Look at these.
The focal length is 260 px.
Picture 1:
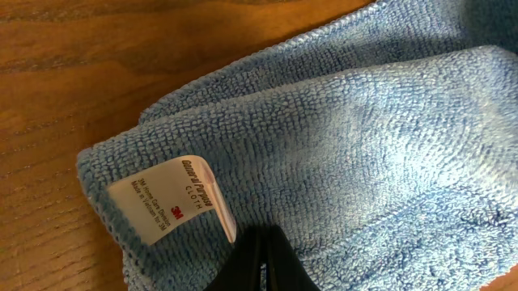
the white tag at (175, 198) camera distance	3 in
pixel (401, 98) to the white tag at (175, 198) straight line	3 in
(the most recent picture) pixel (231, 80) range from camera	4 in
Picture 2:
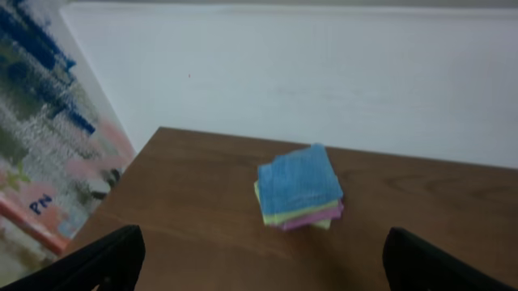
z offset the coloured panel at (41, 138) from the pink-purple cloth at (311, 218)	8 in
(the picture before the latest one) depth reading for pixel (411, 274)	4 in
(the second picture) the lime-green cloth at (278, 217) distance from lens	21 in
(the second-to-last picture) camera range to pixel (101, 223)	3 in
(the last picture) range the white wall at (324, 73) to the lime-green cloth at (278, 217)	15 in
